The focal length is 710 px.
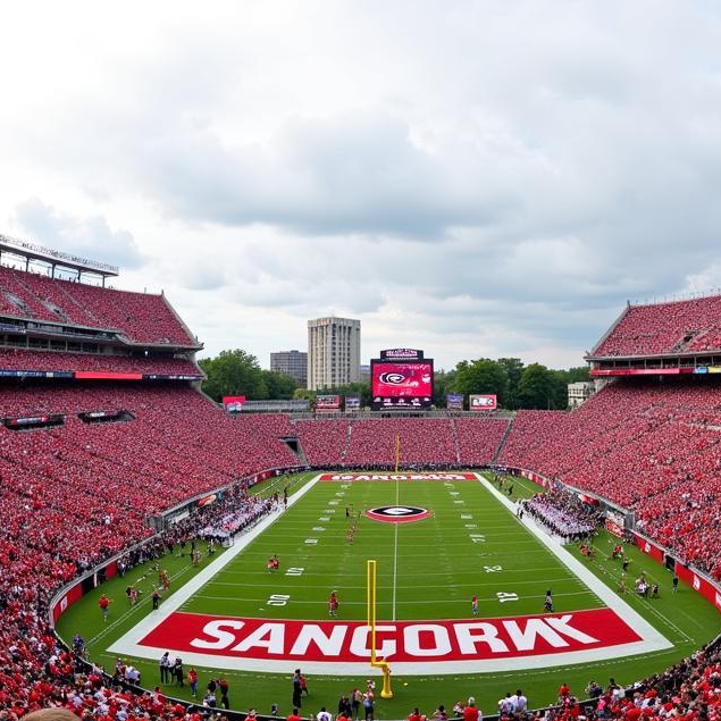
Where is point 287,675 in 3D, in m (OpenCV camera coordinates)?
(-2.21, 9.62, 21.01)

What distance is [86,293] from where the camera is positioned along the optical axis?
72195 millimetres

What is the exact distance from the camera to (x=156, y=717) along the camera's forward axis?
15.8 meters

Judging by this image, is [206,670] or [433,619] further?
[433,619]

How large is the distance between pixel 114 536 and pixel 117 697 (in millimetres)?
17964

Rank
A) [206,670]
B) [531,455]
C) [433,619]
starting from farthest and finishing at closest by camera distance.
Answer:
[531,455], [433,619], [206,670]

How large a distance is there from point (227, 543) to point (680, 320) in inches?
1945

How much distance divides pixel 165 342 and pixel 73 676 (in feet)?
187

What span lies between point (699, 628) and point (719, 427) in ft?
82.0

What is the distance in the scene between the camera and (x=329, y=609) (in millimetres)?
26396

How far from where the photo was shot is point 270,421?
253 ft

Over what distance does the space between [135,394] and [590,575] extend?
1836 inches

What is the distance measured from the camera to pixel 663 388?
63.0 meters

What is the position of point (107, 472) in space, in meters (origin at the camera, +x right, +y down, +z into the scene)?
(-14.98, 6.79, 42.45)

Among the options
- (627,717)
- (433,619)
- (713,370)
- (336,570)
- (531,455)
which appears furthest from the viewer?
(531,455)

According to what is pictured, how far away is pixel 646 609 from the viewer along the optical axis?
25865mm

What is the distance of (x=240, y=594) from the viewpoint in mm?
28554

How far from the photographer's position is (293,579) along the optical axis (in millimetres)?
30649

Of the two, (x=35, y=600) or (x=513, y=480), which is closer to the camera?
(x=35, y=600)

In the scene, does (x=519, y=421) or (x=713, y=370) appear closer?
(x=713, y=370)

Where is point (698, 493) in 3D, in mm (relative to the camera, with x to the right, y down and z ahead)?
(17551, 6924, 35703)

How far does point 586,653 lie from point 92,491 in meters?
27.1

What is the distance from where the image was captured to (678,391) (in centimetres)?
6024
